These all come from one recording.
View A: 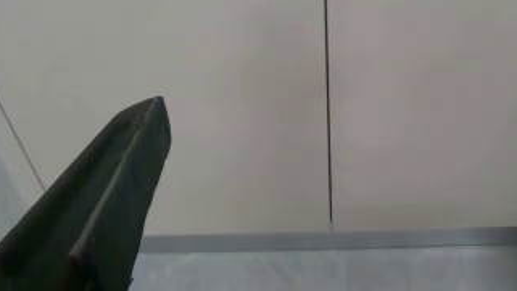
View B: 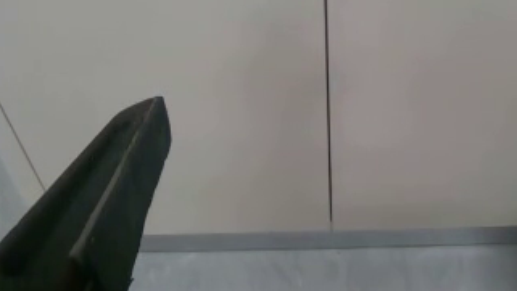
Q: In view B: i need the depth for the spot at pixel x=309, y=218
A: 78.1 cm
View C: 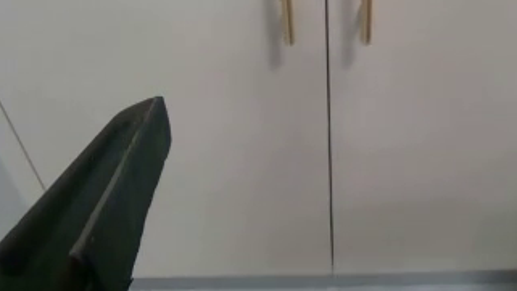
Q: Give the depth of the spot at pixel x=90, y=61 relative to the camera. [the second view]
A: 63.0 cm
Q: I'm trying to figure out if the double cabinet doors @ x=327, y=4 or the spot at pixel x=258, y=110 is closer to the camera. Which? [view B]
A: the double cabinet doors @ x=327, y=4
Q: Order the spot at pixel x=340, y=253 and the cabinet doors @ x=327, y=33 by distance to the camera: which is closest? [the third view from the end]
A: the cabinet doors @ x=327, y=33
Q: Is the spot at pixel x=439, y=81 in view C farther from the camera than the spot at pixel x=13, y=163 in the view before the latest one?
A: no
